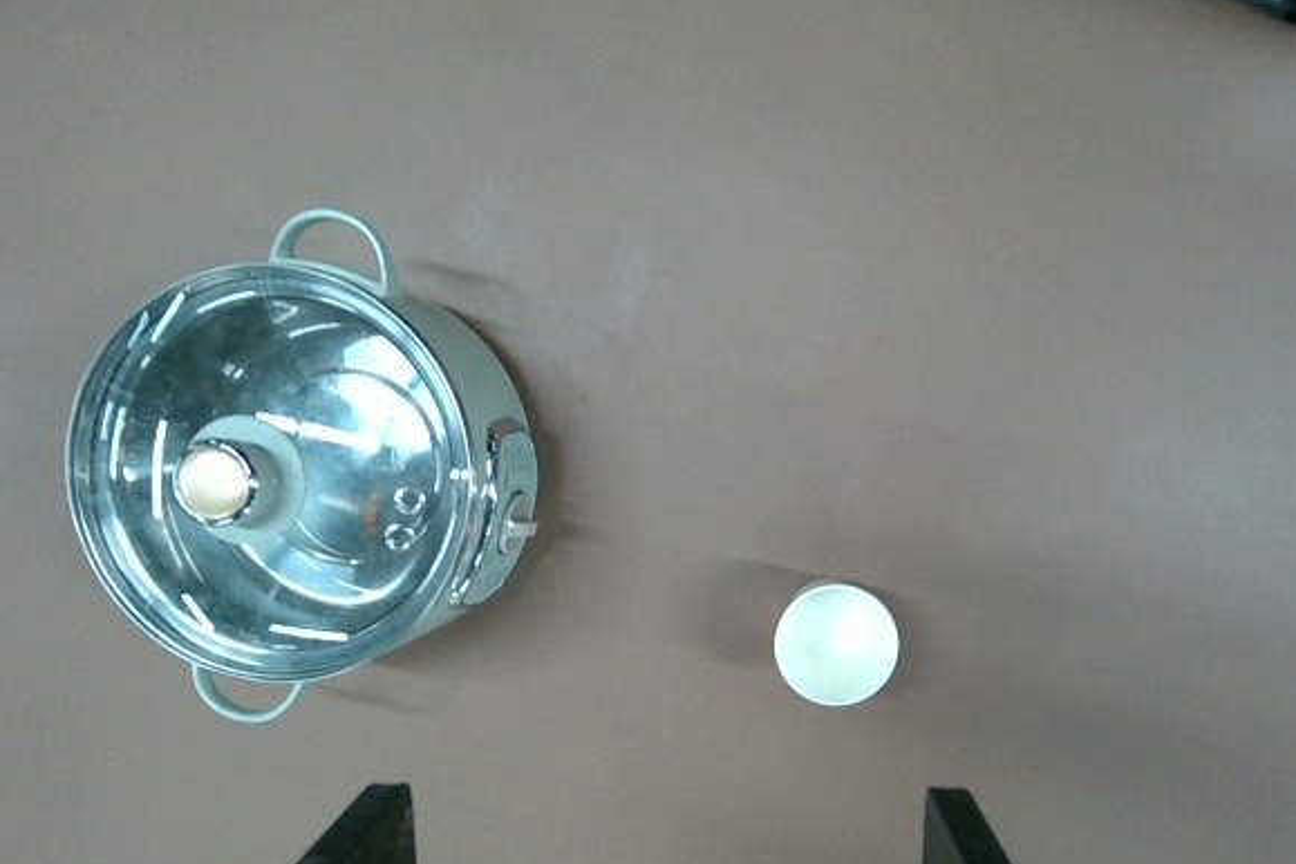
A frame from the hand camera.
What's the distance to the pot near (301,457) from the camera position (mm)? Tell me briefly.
The pot near (301,457) is at a depth of 467 millimetres.
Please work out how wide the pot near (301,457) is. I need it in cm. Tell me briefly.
The span of the pot near (301,457) from edge to edge is 26.5 centimetres.
